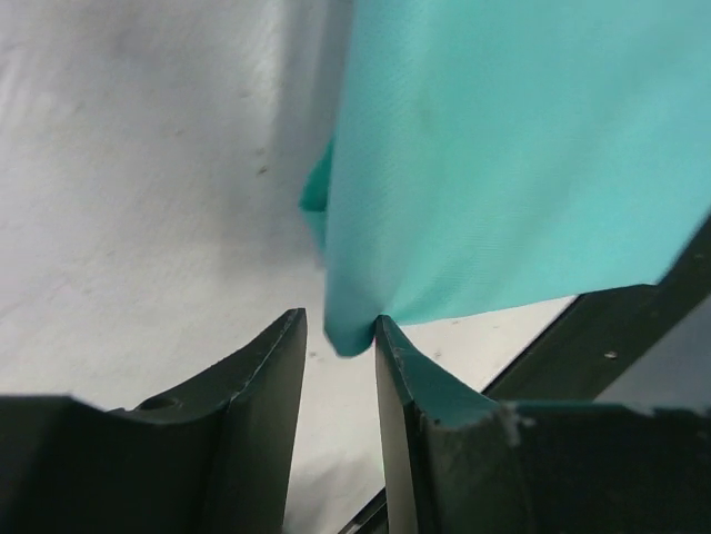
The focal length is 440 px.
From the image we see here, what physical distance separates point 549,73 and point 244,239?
0.125 m

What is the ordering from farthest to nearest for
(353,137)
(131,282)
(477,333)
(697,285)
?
1. (697,285)
2. (477,333)
3. (131,282)
4. (353,137)

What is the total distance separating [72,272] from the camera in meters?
0.145

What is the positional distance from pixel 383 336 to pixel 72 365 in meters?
0.127

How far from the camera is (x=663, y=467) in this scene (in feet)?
0.101

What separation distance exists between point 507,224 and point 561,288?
52mm

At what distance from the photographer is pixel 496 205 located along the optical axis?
0.558ft

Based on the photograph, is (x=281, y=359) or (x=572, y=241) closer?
(x=281, y=359)

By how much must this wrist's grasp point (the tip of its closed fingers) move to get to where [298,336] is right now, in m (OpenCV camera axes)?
(-0.012, 0.003, -0.013)

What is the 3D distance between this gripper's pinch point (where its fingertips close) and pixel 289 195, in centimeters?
5.0

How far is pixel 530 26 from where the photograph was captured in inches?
5.64

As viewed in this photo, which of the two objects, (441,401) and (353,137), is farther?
(353,137)

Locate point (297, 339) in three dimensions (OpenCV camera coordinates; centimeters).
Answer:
(-1.7, 2.1, 13.4)

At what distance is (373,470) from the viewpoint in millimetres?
304

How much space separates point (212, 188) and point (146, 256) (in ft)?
0.112

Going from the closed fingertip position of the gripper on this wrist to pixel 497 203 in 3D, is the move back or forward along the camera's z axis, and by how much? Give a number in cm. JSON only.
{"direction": "forward", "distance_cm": 2.0}

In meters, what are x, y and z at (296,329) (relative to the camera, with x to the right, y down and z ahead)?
(-0.017, 0.017, 0.131)

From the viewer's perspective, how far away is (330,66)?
138 millimetres

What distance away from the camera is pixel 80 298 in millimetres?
152

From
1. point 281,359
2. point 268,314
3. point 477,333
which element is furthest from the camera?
point 477,333

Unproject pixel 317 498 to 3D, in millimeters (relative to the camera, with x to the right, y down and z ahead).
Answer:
(-25, 156, 298)

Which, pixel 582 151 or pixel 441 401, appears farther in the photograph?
pixel 582 151

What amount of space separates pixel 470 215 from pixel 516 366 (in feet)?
0.539

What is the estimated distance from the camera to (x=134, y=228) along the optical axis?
145mm

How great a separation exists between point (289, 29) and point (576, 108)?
11.0 cm

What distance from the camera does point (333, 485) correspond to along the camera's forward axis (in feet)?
0.969

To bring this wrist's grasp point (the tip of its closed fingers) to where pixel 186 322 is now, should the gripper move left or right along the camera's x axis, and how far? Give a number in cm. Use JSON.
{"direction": "left", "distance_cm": 6.2}
